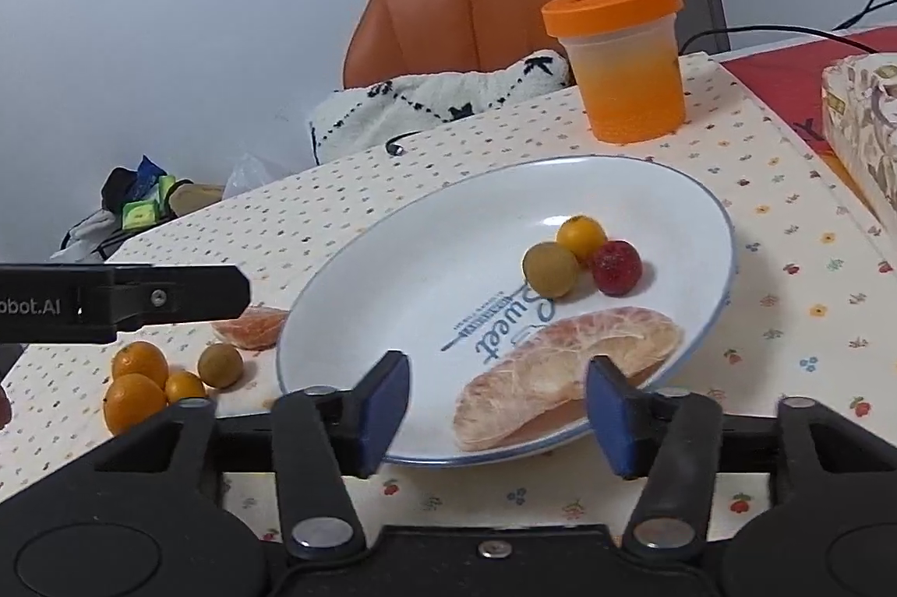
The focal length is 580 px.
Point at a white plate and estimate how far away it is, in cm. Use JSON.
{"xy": [432, 286], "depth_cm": 31.5}
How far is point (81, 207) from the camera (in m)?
1.942
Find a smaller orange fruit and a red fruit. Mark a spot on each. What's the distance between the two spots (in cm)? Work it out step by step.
Smaller orange fruit: pixel (134, 395), depth ≈ 25.8 cm
Red fruit: pixel (615, 265), depth ≈ 25.5 cm
Gap across the image ≈ 25.7 cm
Depth gap = 25.8 - 25.5 = 0.3 cm
Straight-line distance = √(gap across the image² + depth gap²) = √(25.7² + 0.3²) = 25.7 cm
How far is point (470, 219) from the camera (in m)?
0.332
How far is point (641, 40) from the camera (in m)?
0.375
